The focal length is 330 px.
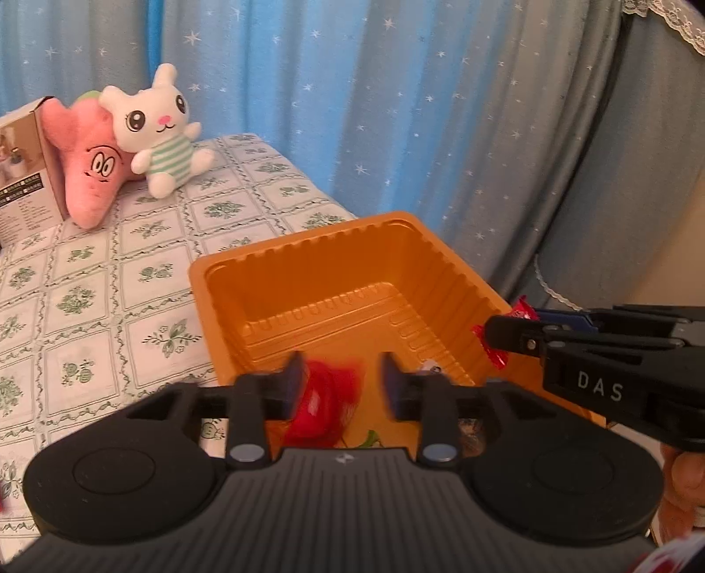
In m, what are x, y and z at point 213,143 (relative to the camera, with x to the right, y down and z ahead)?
(-0.253, -0.264, 0.567)

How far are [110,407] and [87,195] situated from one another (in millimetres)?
284

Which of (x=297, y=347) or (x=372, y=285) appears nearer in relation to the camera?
(x=297, y=347)

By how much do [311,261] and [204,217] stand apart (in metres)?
0.19

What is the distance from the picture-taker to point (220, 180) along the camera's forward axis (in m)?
0.45

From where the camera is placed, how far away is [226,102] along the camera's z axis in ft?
1.83

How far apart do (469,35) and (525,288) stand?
2.903ft

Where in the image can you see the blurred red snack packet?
[324,405]

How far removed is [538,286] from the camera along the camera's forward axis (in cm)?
101.9

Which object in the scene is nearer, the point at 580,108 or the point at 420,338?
the point at 420,338

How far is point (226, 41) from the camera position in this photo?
1.517 ft

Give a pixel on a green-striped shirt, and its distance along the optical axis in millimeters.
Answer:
[172, 159], 386 millimeters

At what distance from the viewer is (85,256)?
30.7 centimetres

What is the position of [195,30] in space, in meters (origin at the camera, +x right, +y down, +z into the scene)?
(-0.267, -0.447, 0.420)

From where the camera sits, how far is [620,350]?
0.271 ft

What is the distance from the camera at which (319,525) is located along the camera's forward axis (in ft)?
0.14

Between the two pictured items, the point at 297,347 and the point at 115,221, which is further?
the point at 115,221

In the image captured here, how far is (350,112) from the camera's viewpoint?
0.70 meters

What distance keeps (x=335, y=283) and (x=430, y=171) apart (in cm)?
74.0
